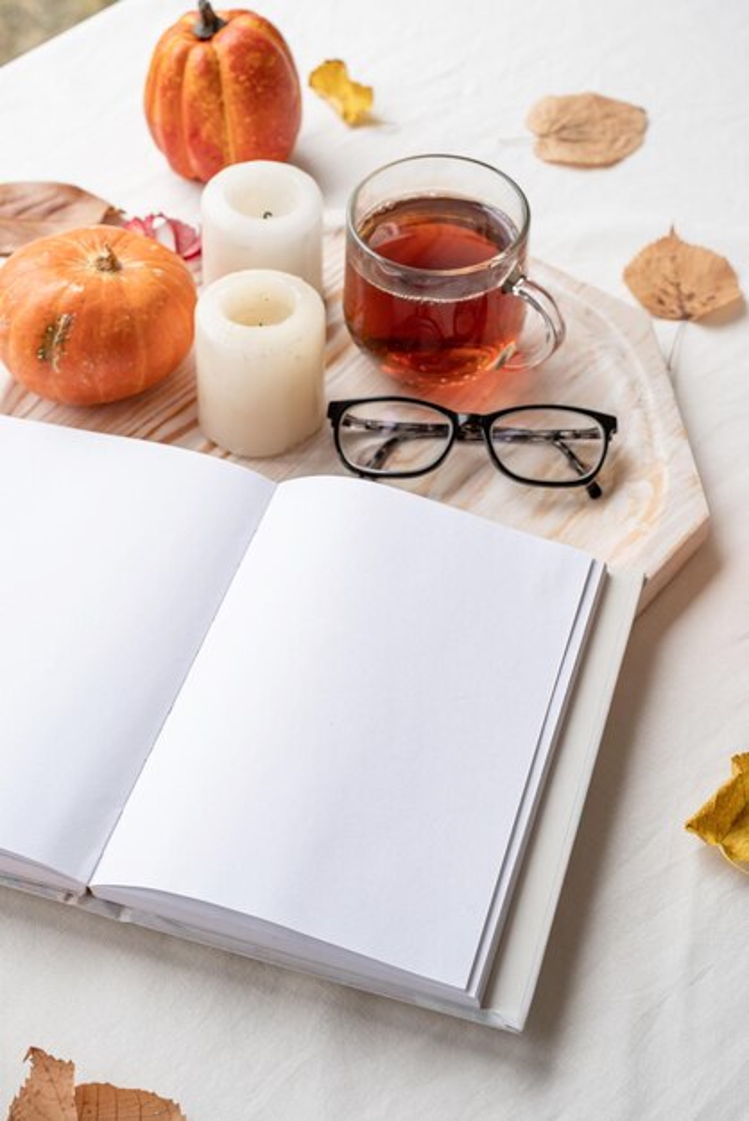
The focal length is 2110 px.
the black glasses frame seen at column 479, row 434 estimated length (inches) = 5.2
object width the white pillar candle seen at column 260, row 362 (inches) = 2.3
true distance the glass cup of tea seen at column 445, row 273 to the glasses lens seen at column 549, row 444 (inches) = 3.9
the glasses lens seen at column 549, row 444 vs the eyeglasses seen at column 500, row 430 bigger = eyeglasses
